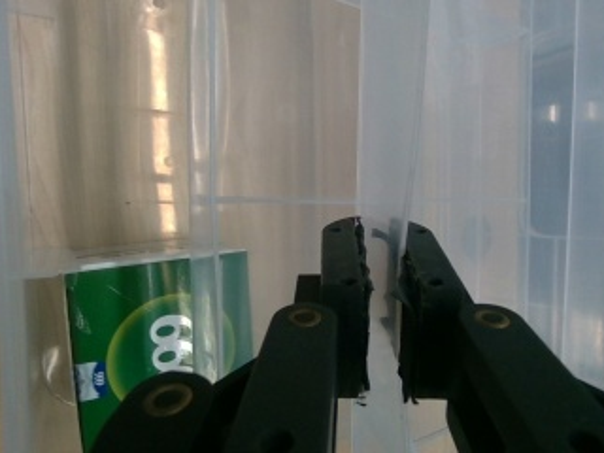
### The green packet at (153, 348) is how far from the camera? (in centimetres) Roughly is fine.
The camera is 18 centimetres from the green packet at (153, 348).

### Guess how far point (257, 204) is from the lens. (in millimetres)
Estimated at 279 millimetres.

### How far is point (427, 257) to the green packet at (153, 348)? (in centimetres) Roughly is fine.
approx 13 centimetres

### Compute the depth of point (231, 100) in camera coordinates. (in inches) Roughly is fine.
It's roughly 11 inches from the lens.

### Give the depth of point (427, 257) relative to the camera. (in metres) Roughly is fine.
Around 0.09 metres.

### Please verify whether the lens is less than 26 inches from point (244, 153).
yes

